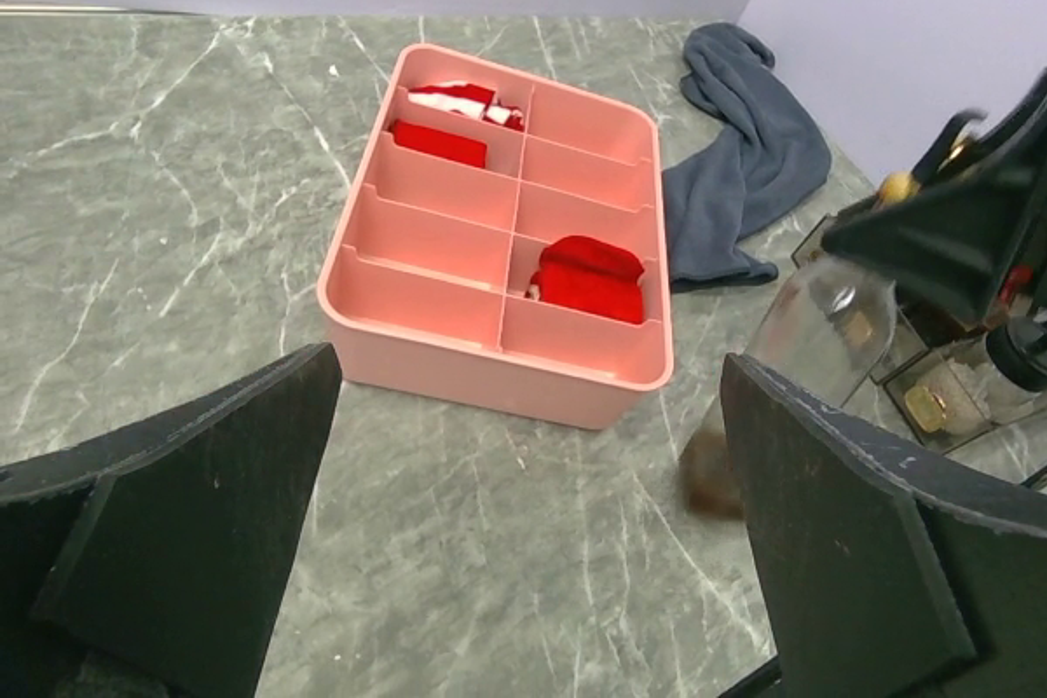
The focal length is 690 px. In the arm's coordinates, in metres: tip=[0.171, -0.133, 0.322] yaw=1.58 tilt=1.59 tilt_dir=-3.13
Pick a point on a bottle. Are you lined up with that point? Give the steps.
Bottle: at (828, 327)
Where the gripper would land if it went straight down: (359, 661)
Offset right in the picture ≈ 0.182 m
Offset up in the picture ≈ 0.123 m
Picture right, in the arm's axes = (cos(yaw), sin(yaw)) = (cos(1.58), sin(1.58)) = (-0.009, 1.000)
Picture up, in the arm's axes = (-sin(yaw), cos(yaw)) = (-1.000, -0.009)
Move = offset right × picture right + offset up × picture up = 0.182 × (-0.009, 1.000) + 0.123 × (-1.000, -0.009) = (-0.125, 0.181) m
Goal = tip + move = (0.171, -0.133) + (-0.125, 0.181) = (0.046, 0.048) m
Distance to move = √((-0.125)² + 0.181²) = 0.220 m
Lined up (within 0.02 m)? 0.220 ≥ 0.02, so no
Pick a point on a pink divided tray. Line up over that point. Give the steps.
Pink divided tray: at (431, 260)
Where the gripper would land if it went straight down: (359, 661)
Offset right in the picture ≈ 0.001 m
Offset up in the picture ≈ 0.280 m
Picture right, in the arm's axes = (cos(yaw), sin(yaw)) = (cos(1.58), sin(1.58)) = (-0.009, 1.000)
Picture up, in the arm's axes = (-sin(yaw), cos(yaw)) = (-1.000, -0.009)
Move = offset right × picture right + offset up × picture up = 0.001 × (-0.009, 1.000) + 0.280 × (-1.000, -0.009) = (-0.280, -0.002) m
Goal = tip + move = (0.171, -0.133) + (-0.280, -0.002) = (-0.109, -0.135) m
Distance to move = √((-0.280)² + (-0.002)²) = 0.280 m
Lined up before moving (within 0.02 m)? 0.280 ≥ 0.02, so no
